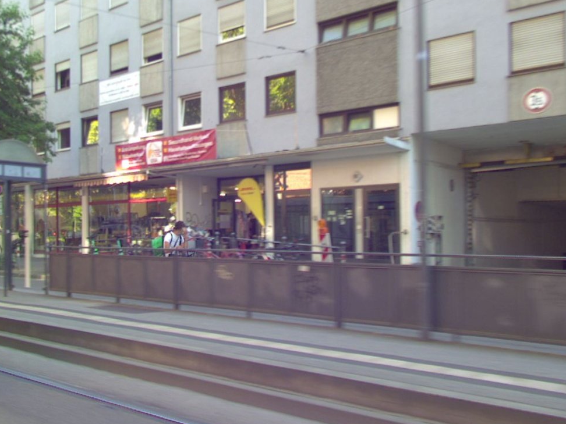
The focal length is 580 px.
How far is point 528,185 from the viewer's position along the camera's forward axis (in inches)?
1033

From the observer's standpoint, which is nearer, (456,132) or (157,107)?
(456,132)

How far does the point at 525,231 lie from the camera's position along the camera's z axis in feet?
89.3

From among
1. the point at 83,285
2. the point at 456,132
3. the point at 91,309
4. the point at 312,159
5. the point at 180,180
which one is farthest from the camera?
the point at 180,180

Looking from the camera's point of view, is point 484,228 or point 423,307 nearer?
point 423,307

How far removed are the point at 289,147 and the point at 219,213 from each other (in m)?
7.54

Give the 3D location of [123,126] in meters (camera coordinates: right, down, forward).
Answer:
(-6.55, -3.43, 23.28)

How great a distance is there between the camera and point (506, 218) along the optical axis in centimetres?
2456

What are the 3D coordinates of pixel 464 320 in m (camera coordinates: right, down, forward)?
(1.93, 1.15, 6.64)

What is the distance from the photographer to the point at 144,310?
30.1 feet

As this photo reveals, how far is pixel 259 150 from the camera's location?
63.5ft

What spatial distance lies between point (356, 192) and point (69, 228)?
16.9m

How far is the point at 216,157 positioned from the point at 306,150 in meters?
2.87

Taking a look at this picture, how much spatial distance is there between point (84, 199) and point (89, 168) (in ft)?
4.43

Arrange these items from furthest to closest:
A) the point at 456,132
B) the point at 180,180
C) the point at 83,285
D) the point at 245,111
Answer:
the point at 180,180, the point at 245,111, the point at 456,132, the point at 83,285

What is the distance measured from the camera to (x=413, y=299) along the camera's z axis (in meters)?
7.00

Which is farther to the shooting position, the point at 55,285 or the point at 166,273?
the point at 55,285

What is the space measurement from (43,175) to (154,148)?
9.31m

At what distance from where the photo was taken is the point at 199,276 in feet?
28.8

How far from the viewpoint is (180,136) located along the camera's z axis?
21407 millimetres

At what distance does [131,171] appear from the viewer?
20.9 m

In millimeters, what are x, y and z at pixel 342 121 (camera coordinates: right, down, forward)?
(1701, -2625, 17806)

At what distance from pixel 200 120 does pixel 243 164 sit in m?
3.92
